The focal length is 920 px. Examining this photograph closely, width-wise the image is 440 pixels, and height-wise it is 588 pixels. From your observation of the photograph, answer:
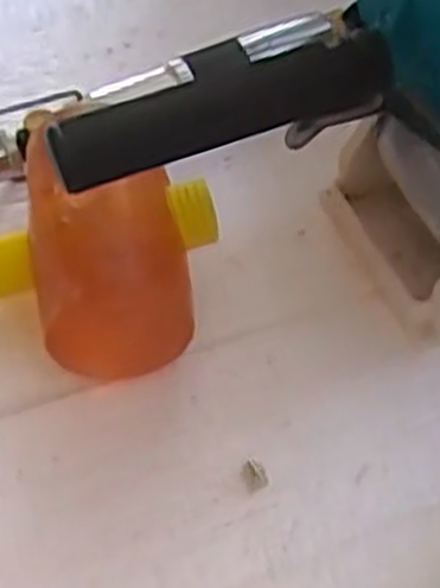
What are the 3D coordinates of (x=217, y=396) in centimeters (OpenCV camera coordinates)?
(-0.1, 4.6, 41.2)

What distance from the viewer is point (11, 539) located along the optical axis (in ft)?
1.21

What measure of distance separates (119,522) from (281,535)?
67mm

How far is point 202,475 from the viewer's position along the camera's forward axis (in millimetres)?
380

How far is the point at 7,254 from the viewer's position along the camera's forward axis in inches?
16.23

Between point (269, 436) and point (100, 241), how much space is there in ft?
0.36

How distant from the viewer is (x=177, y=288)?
1.275 ft

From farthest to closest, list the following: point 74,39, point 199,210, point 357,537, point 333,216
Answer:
point 74,39 → point 333,216 → point 199,210 → point 357,537

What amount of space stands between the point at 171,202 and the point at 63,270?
2.35 inches

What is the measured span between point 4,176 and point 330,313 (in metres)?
0.18

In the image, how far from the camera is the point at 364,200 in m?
0.47

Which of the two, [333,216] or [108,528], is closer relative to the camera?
[108,528]

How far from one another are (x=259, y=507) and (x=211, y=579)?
0.04 meters

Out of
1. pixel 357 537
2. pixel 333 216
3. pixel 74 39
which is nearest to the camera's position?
pixel 357 537

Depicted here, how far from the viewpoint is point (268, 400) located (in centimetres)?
40.9

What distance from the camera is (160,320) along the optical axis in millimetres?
385

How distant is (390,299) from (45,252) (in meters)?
0.16

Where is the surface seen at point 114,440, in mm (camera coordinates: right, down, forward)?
(-45, 63, 395)

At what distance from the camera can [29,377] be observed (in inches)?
16.24

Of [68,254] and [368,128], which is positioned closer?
[68,254]

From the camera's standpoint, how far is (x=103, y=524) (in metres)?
0.37

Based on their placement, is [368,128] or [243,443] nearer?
[243,443]

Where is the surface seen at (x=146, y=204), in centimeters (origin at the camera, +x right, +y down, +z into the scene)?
(-3.1, -3.8, 40.4)
